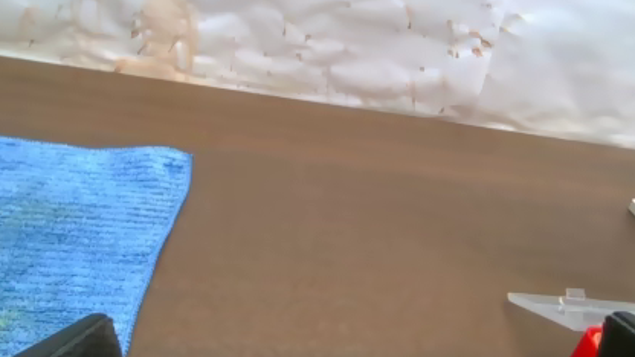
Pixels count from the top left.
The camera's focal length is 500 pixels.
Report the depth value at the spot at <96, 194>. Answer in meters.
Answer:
about 0.393 m
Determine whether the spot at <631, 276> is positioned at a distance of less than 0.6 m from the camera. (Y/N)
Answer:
Y
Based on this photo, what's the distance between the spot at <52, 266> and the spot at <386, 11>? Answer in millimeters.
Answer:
about 436 mm
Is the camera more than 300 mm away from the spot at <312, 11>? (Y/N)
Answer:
Y
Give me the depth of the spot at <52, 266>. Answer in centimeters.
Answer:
about 32.6 cm
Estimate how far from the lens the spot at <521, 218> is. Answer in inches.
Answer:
about 18.5 in
